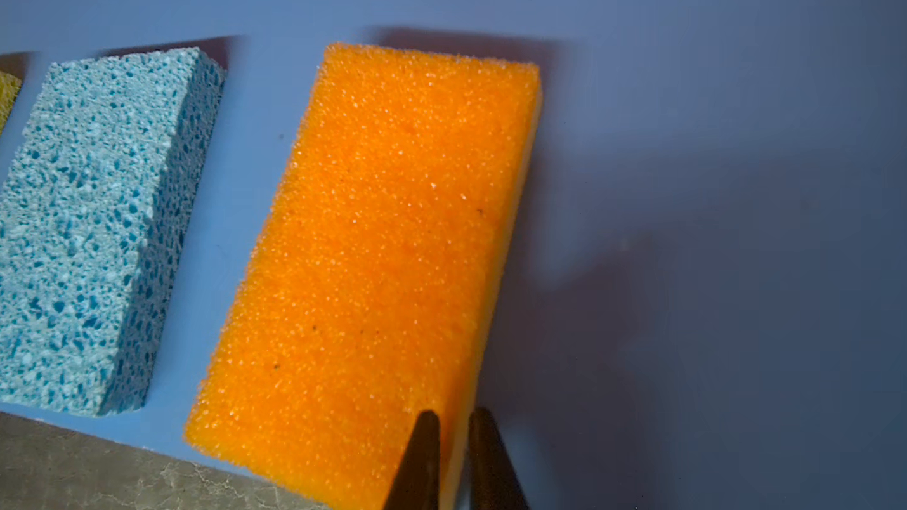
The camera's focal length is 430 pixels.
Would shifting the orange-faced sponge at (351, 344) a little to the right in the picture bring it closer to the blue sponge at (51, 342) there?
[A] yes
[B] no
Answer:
B
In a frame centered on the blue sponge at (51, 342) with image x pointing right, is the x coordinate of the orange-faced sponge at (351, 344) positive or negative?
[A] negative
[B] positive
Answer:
B
